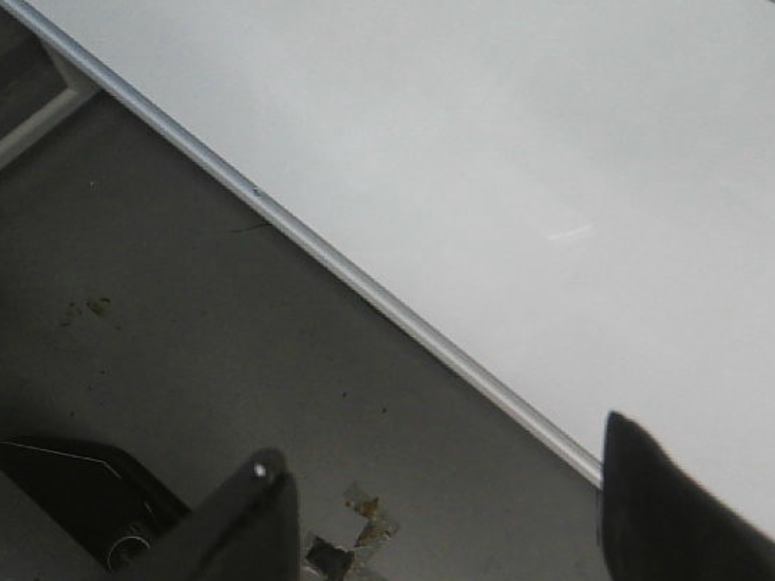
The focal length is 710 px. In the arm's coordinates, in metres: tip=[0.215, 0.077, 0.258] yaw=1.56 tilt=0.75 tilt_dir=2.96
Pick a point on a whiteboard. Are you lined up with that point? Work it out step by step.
Whiteboard: at (619, 190)
Going straight down, the gripper lands at: (349, 577)
Offset right in the picture ≈ 0.114 m
Offset up in the picture ≈ 0.170 m
Picture right, in the arm's axes = (cos(yaw), sin(yaw)) = (cos(1.56), sin(1.56)) = (0.011, 1.000)
Picture up, in the arm's axes = (-sin(yaw), cos(yaw)) = (-1.000, 0.011)
Move = offset right * picture right + offset up * picture up = 0.114 * (0.011, 1.000) + 0.170 * (-1.000, 0.011) = (-0.169, 0.116) m
Goal = tip + move = (0.215, 0.077) + (-0.169, 0.116) = (0.046, 0.193) m
Distance to move = sqrt((-0.169)^2 + 0.116^2) = 0.205 m
Lined up (within 0.02 m)? 0.205 >= 0.02, so no
